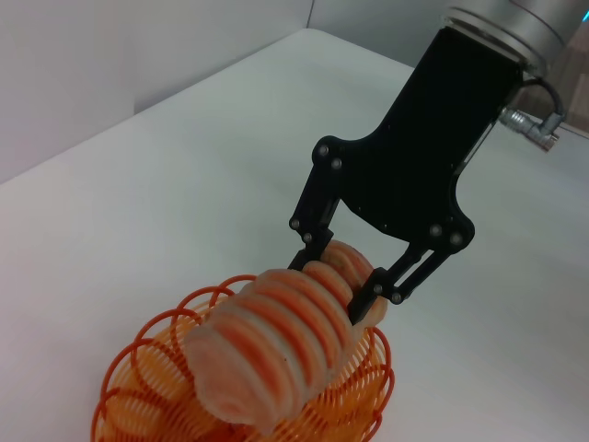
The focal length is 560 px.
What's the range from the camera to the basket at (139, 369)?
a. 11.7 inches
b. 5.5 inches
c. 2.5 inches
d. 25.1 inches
a.
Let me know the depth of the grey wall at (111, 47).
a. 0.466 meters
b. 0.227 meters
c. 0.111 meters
a.
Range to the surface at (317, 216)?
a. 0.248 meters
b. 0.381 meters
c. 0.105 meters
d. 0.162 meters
a.
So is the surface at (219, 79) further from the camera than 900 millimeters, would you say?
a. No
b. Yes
a.
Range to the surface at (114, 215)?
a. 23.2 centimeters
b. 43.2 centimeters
b.
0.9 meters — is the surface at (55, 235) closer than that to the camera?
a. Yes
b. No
a.
